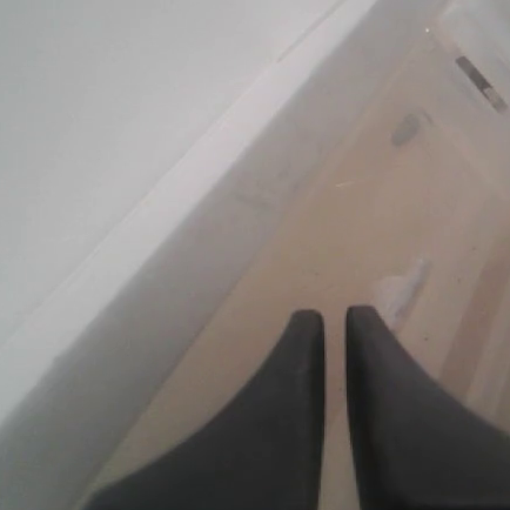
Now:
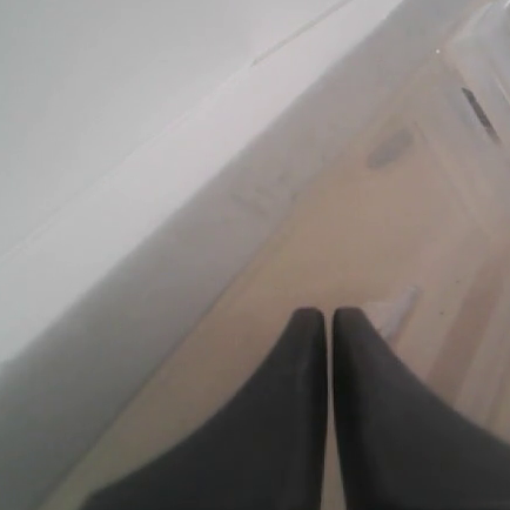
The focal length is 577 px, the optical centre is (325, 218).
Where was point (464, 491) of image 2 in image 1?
on the gripper
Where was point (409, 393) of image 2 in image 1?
on the gripper
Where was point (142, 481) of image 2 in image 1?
on the gripper
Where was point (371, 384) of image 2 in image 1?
on the gripper
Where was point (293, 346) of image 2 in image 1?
on the gripper
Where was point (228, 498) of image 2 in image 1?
on the gripper
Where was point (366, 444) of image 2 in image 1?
on the gripper
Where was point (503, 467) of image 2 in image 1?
on the gripper
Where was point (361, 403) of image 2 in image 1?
on the gripper
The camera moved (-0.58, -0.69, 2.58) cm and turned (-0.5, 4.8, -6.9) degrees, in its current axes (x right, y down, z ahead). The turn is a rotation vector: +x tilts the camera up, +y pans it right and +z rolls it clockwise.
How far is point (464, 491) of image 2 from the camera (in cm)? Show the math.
Same point in image 1: it moves with the camera, so can't triangulate
Depth ≈ 5.4 cm
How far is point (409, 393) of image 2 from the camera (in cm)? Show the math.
Same point in image 1: it moves with the camera, so can't triangulate
Depth ≈ 8.2 cm
